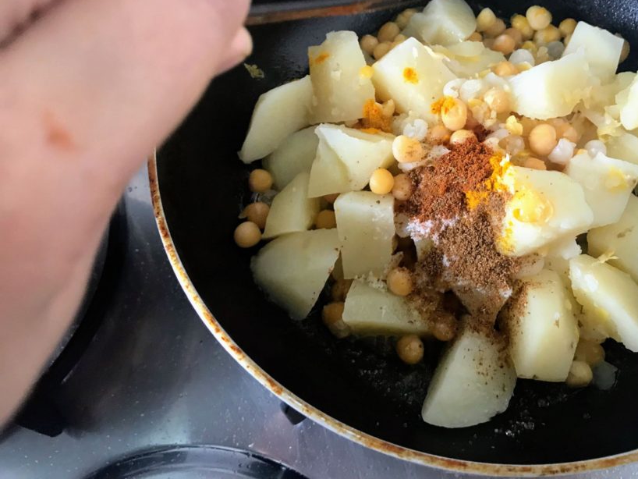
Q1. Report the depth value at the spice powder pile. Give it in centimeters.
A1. 33.0 centimeters

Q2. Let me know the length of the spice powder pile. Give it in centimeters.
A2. 7.0 centimeters

